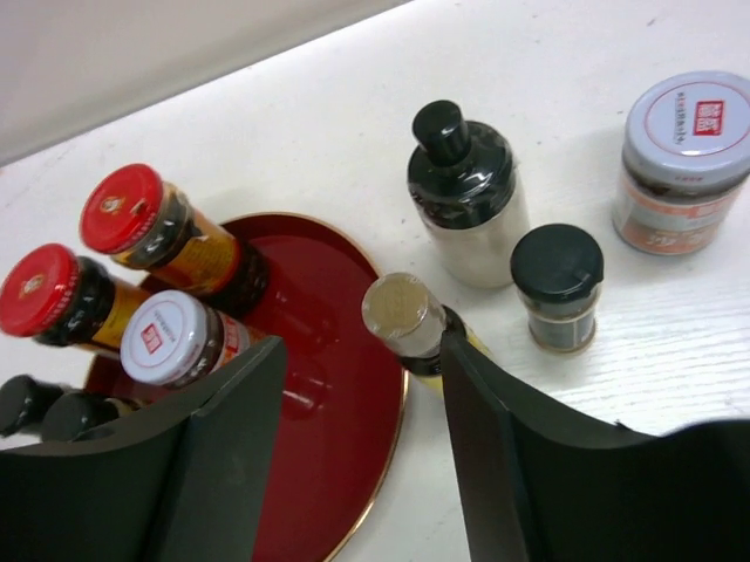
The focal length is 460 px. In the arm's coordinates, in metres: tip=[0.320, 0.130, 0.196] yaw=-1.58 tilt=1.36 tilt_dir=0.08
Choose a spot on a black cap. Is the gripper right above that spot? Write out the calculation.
Black cap: pixel (558, 258)
Where the gripper would land: (477, 429)
Error right in the picture: about 0.066 m
Error up in the picture: about 0.056 m
Picture right, in the arm's axes = (cos(yaw), sin(yaw)) = (cos(-1.58), sin(-1.58)) = (-0.009, -1.000)
Picture up, in the arm's axes = (-sin(yaw), cos(yaw)) = (1.000, -0.009)
Move = error right * picture right + error up * picture up = 0.066 * (-0.009, -1.000) + 0.056 * (1.000, -0.009) = (0.055, -0.067) m
Target = tip + move = (0.320, 0.130) + (0.055, -0.067) = (0.375, 0.063) m
Distance to move = sqrt(0.055^2 + (-0.067)^2) = 0.087 m
Lined up (within 0.02 m)? 0.087 >= 0.02, so no
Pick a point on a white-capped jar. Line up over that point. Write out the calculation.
White-capped jar: pixel (686, 151)
Where the gripper would land: (477, 429)
Error right in the picture: about 0.133 m
Error up in the picture: about 0.104 m
Picture right, in the arm's axes = (cos(yaw), sin(yaw)) = (cos(-1.58), sin(-1.58)) = (-0.009, -1.000)
Picture up, in the arm's axes = (-sin(yaw), cos(yaw)) = (1.000, -0.009)
Move = error right * picture right + error up * picture up = 0.133 * (-0.009, -1.000) + 0.104 * (1.000, -0.009) = (0.103, -0.134) m
Target = tip + move = (0.320, 0.130) + (0.103, -0.134) = (0.423, -0.004) m
Distance to move = sqrt(0.103^2 + (-0.134)^2) = 0.169 m
Lined up before moving (within 0.02 m)? 0.169 >= 0.02, so no
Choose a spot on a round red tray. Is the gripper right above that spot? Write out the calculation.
Round red tray: pixel (345, 389)
Where the gripper would land: (477, 429)
Error right in the picture: about -0.092 m
Error up in the picture: about 0.034 m
Picture right, in the arm's axes = (cos(yaw), sin(yaw)) = (cos(-1.58), sin(-1.58)) = (-0.009, -1.000)
Picture up, in the arm's axes = (-sin(yaw), cos(yaw)) = (1.000, -0.009)
Move = error right * picture right + error up * picture up = -0.092 * (-0.009, -1.000) + 0.034 * (1.000, -0.009) = (0.035, 0.092) m
Target = tip + move = (0.320, 0.130) + (0.035, 0.092) = (0.355, 0.222) m
Distance to move = sqrt(0.035^2 + 0.092^2) = 0.098 m
Lined up (within 0.02 m)? 0.098 >= 0.02, so no
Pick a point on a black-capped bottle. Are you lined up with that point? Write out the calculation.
Black-capped bottle: pixel (464, 184)
Where the gripper would land: (477, 429)
Error right in the picture: about 0.029 m (measured in the arm's xy plane; from this camera angle, the point appears left of the landing spot)
Error up in the picture: about 0.102 m
Picture right, in the arm's axes = (cos(yaw), sin(yaw)) = (cos(-1.58), sin(-1.58)) = (-0.009, -1.000)
Picture up, in the arm's axes = (-sin(yaw), cos(yaw)) = (1.000, -0.009)
Move = error right * picture right + error up * picture up = 0.029 * (-0.009, -1.000) + 0.102 * (1.000, -0.009) = (0.102, -0.030) m
Target = tip + move = (0.320, 0.130) + (0.102, -0.030) = (0.422, 0.100) m
Distance to move = sqrt(0.102^2 + (-0.030)^2) = 0.106 m
Lined up (within 0.02 m)? 0.106 >= 0.02, so no
